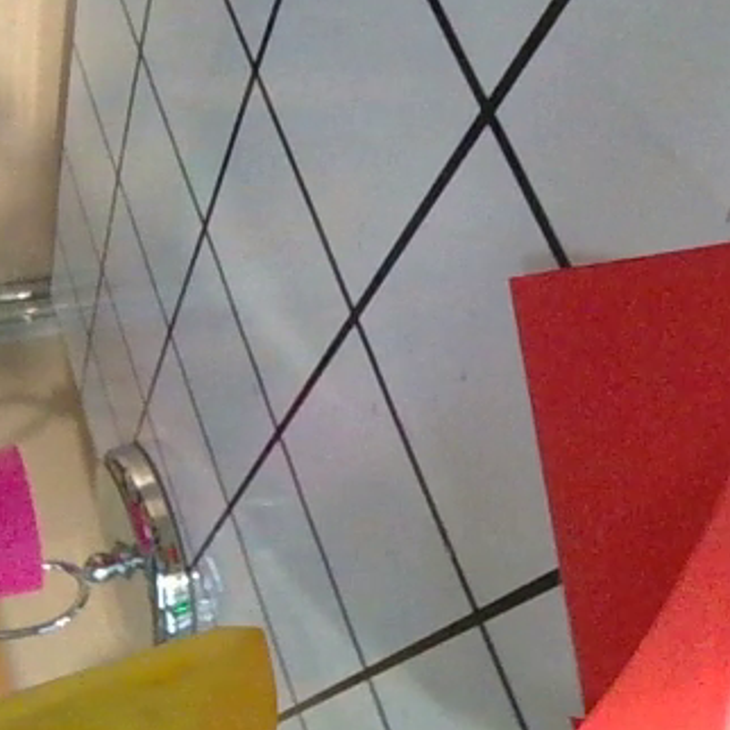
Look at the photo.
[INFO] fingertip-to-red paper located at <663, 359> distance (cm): 9.1
